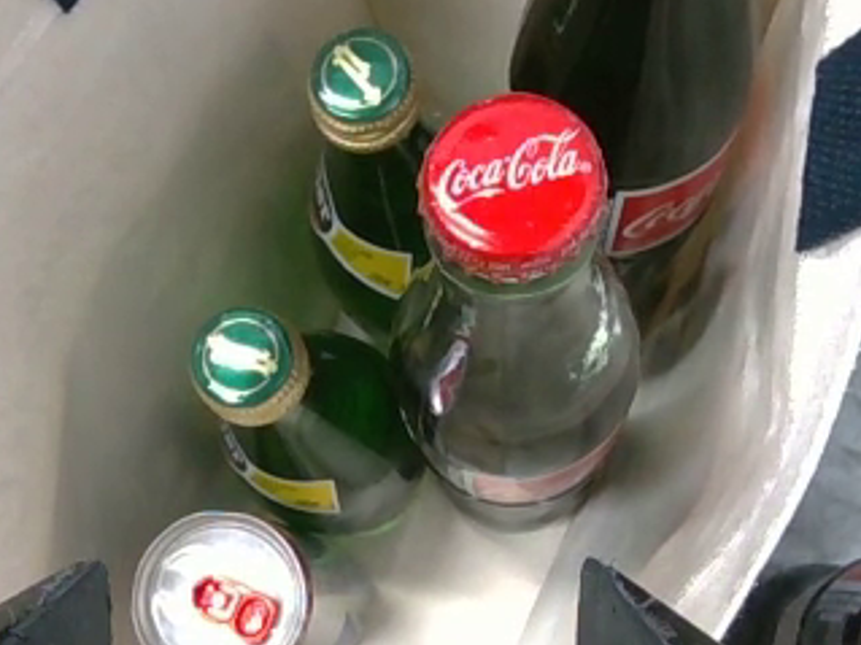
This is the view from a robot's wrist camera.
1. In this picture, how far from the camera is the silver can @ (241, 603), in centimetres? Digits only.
30.3
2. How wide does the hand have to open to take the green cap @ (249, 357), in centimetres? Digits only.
2.8
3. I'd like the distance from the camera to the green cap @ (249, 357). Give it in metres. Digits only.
0.256
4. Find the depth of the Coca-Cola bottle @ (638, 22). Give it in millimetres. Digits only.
220
